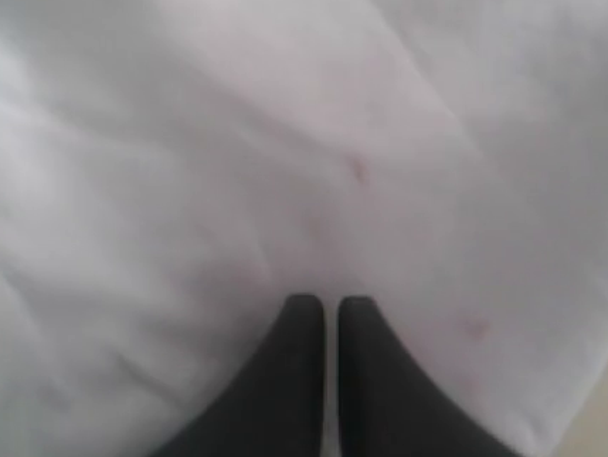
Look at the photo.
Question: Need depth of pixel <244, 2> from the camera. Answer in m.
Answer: ~0.142 m.

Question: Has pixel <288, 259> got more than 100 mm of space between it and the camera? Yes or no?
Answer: Yes.

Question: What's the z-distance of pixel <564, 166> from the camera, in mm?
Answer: ~171 mm.

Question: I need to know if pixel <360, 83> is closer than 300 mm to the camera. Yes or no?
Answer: Yes.

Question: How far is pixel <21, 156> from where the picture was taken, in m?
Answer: ~0.133 m.

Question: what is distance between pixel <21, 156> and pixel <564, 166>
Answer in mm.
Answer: ~123 mm.

